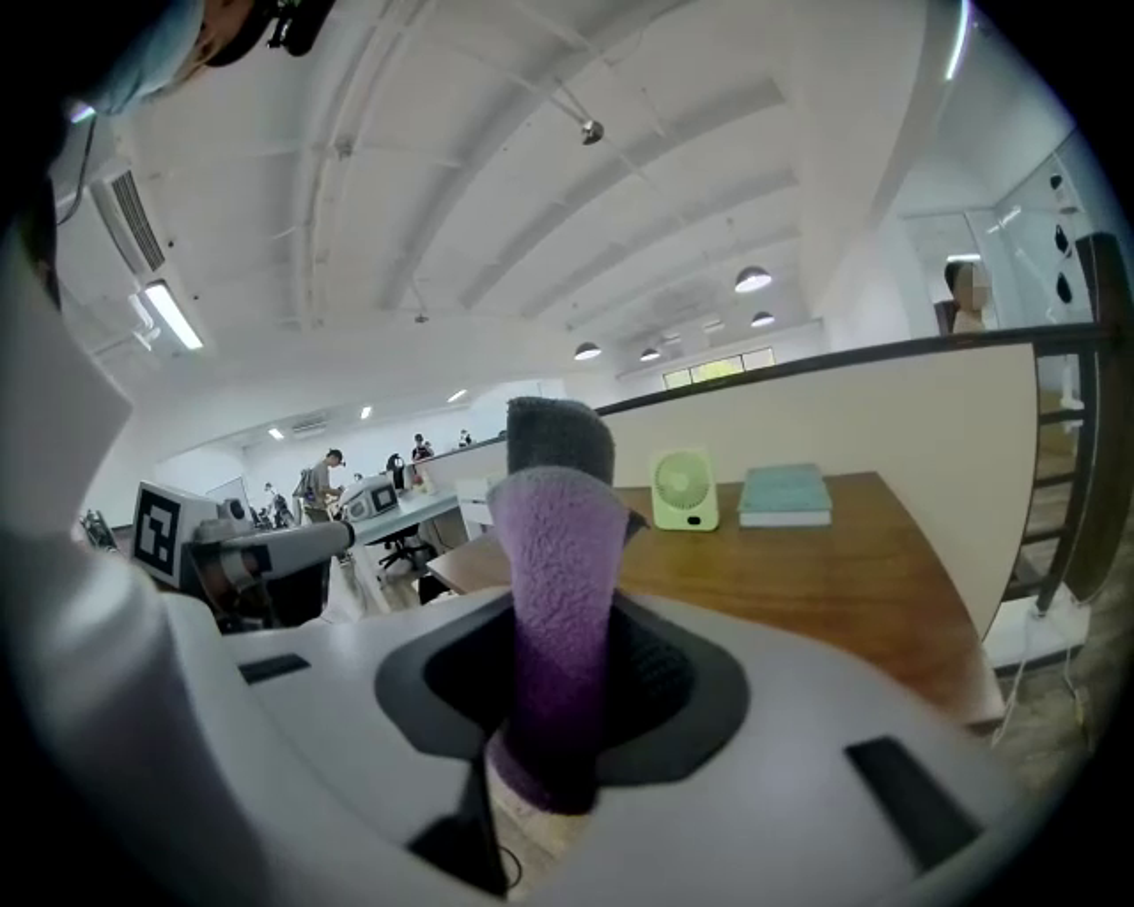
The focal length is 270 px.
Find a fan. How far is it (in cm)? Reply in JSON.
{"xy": [683, 486], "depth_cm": 51.0}
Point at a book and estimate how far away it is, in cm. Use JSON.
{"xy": [782, 496], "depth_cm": 42.9}
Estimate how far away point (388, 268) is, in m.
2.635
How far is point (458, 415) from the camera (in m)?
5.595
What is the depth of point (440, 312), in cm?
399.0
